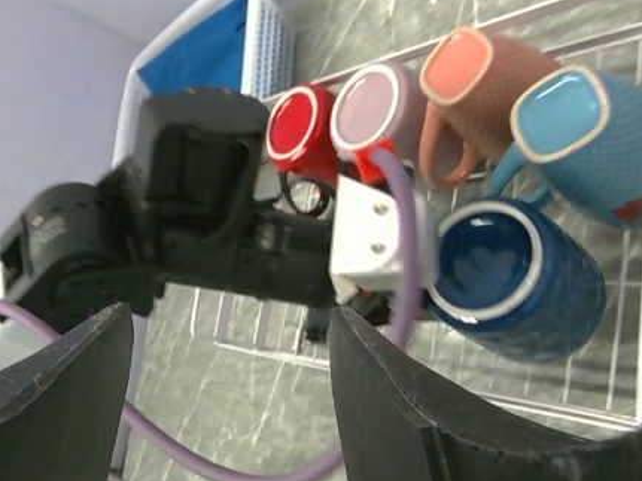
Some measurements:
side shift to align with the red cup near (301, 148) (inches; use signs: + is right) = +2
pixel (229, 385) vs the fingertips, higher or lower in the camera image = lower
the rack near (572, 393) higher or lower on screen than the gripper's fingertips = lower
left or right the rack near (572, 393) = right
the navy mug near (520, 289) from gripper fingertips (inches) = 9
